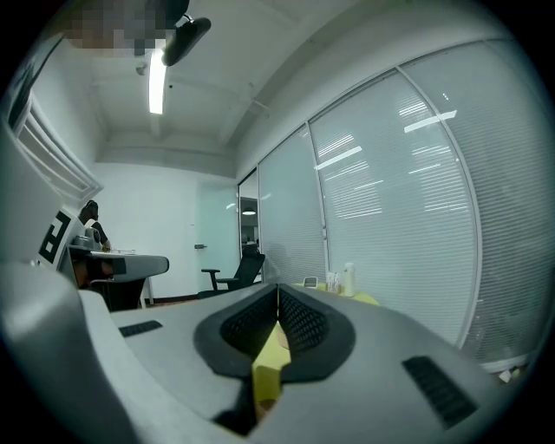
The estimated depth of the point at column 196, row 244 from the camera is 1.68 m.
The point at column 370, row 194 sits 0.76 m from the camera.
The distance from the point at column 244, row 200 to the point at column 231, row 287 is 1.48 m.
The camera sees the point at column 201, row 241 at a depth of 1.75 m.
